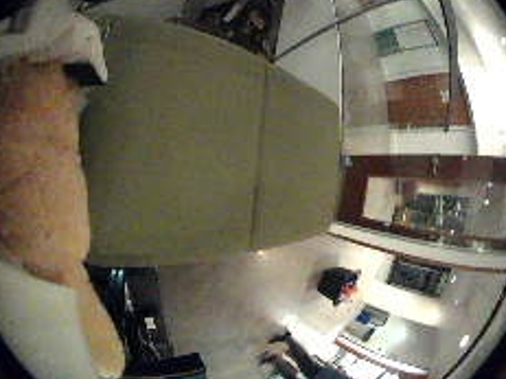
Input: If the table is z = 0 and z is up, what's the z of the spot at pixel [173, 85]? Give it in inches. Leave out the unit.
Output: 0.0
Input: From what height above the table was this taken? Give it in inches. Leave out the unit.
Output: 18.0
